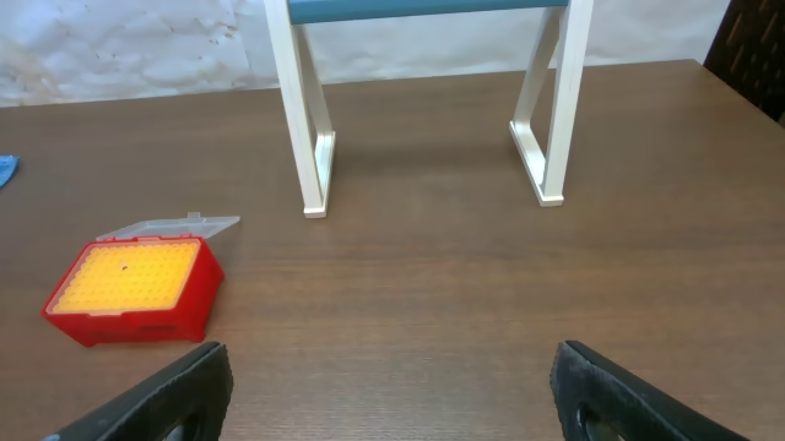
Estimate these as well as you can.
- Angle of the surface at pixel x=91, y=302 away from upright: 87°
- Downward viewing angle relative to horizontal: 46°
